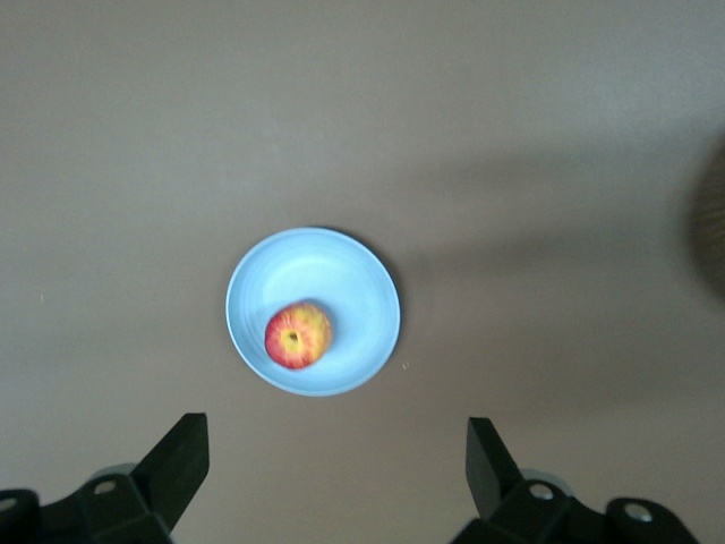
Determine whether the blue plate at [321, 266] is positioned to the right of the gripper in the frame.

no

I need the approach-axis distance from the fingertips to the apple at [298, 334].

~299 millimeters

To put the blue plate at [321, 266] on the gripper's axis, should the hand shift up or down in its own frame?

up

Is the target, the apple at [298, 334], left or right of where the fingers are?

left

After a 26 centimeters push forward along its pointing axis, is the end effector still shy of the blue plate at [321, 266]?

yes

